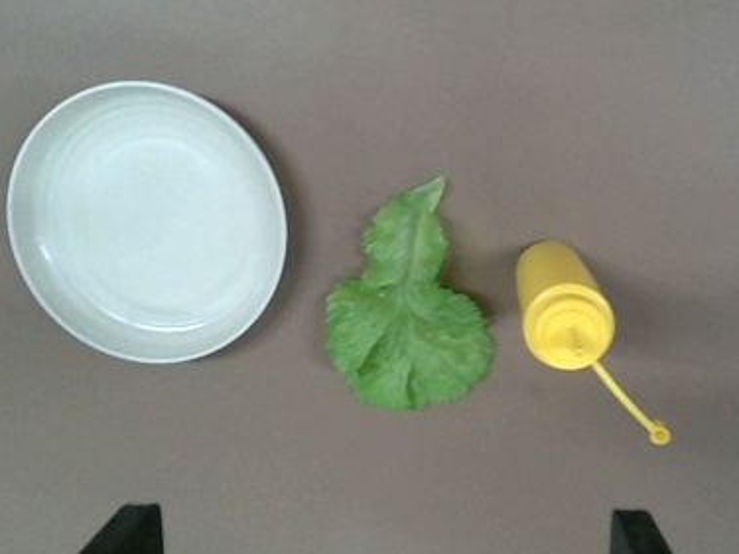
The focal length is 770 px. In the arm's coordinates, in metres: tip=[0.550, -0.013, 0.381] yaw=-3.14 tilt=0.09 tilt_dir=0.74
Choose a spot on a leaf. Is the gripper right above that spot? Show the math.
Leaf: pixel (410, 346)
Going straight down, the gripper lands at: (458, 239)
Gap right in the image ≈ -0.035 m
Gap up in the image ≈ -0.075 m
Image right, in the arm's axes = (cos(yaw), sin(yaw)) = (cos(-3.14), sin(-3.14)) = (-1.000, -0.002)
Image up, in the arm's axes = (-sin(yaw), cos(yaw)) = (0.002, -1.000)
Move = gap right · image right + gap up · image up = -0.035 · (-1.000, -0.002) + (-0.075) · (0.002, -1.000) = (0.035, 0.075) m
Target = tip + move = (0.550, -0.013) + (0.035, 0.075) = (0.585, 0.062) m
Distance to move = √(0.035² + 0.075²) = 0.083 m
Lined up (within 0.02 m)? 0.083 ≥ 0.02, so no
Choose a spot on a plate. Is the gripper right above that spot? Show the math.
Plate: pixel (144, 198)
Going straight down, the gripper lands at: (458, 239)
Gap right in the image ≈ -0.224 m
Gap up in the image ≈ 0.031 m
Image right, in the arm's axes = (cos(yaw), sin(yaw)) = (cos(-3.14), sin(-3.14)) = (-1.000, -0.002)
Image up, in the arm's axes = (-sin(yaw), cos(yaw)) = (0.002, -1.000)
Move = gap right · image right + gap up · image up = -0.224 · (-1.000, -0.002) + 0.031 · (0.002, -1.000) = (0.224, -0.031) m
Target = tip + move = (0.550, -0.013) + (0.224, -0.031) = (0.774, -0.044) m
Distance to move = √(0.224² + (-0.031)²) = 0.226 m
Lined up (within 0.02 m)? 0.226 ≥ 0.02, so no
